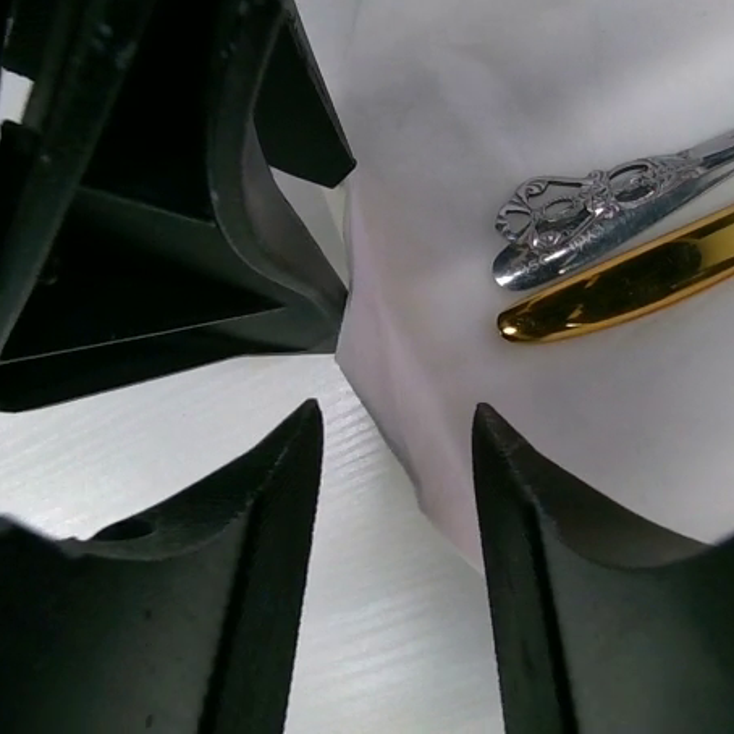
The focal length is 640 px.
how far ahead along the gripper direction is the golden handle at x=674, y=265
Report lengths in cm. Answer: 3.9 centimeters.
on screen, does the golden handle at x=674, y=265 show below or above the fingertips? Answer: Above.
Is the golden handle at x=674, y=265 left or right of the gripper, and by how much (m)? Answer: Right 0.072 meters.
